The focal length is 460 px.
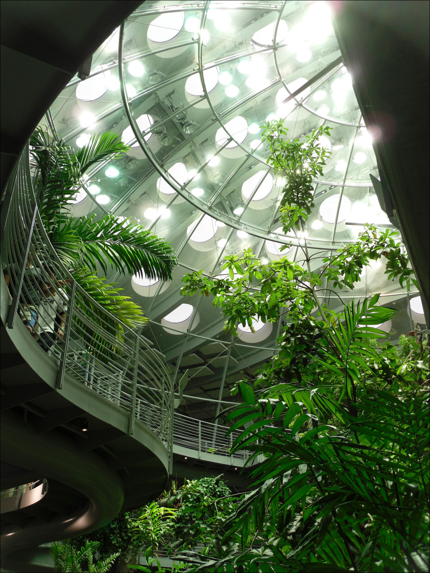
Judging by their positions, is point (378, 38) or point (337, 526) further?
point (337, 526)

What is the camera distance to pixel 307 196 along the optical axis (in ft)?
17.2

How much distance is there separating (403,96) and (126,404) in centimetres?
573

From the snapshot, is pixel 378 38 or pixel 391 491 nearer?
pixel 378 38

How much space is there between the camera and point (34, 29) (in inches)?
106

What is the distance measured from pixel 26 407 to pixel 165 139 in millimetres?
9582

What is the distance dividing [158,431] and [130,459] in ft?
2.33

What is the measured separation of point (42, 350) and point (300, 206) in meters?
3.19

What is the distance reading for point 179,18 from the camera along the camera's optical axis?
10398 mm

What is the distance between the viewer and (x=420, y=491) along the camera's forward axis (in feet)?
6.85

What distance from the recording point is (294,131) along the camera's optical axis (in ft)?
44.1

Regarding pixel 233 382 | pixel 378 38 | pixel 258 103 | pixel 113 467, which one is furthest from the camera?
pixel 233 382

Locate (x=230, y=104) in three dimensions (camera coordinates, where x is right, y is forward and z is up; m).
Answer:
(0.42, 12.60, 5.00)

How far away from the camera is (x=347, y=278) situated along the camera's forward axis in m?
4.95

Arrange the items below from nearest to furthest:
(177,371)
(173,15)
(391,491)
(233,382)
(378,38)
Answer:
(378,38) < (391,491) < (173,15) < (177,371) < (233,382)

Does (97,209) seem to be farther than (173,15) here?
Yes

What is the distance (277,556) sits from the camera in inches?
92.4

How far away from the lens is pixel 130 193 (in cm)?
1398

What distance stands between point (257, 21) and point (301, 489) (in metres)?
11.4

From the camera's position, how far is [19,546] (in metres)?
9.72

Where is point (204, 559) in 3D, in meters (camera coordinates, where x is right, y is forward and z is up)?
(-0.08, 3.58, -2.13)

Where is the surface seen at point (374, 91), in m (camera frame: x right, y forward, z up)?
(0.63, 1.82, 0.77)

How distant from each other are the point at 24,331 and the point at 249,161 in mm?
11075
